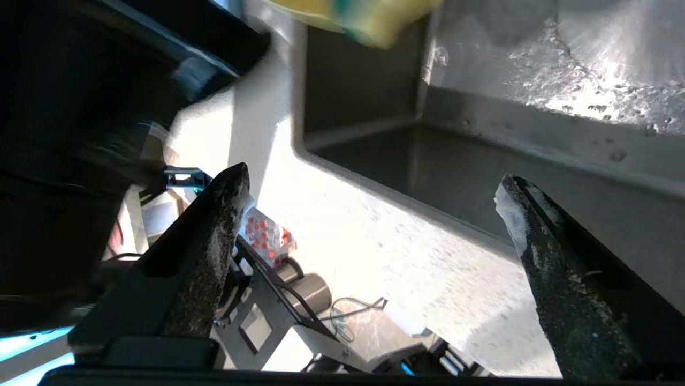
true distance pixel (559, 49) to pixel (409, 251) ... 262 mm
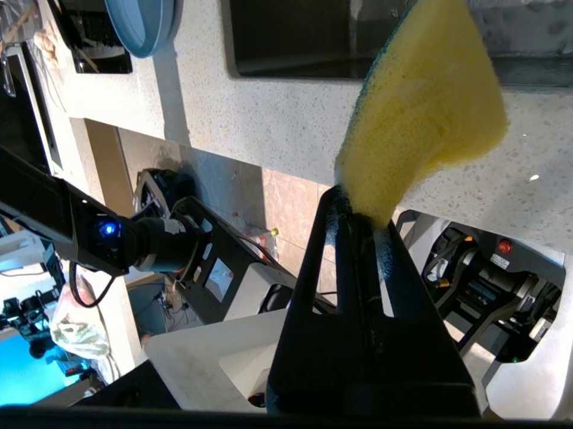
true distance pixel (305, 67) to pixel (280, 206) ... 1425 mm
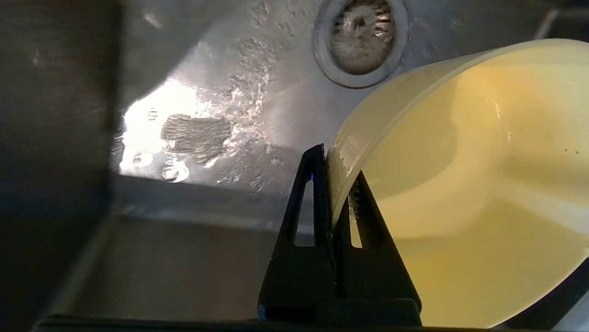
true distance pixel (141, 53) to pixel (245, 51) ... 96 mm
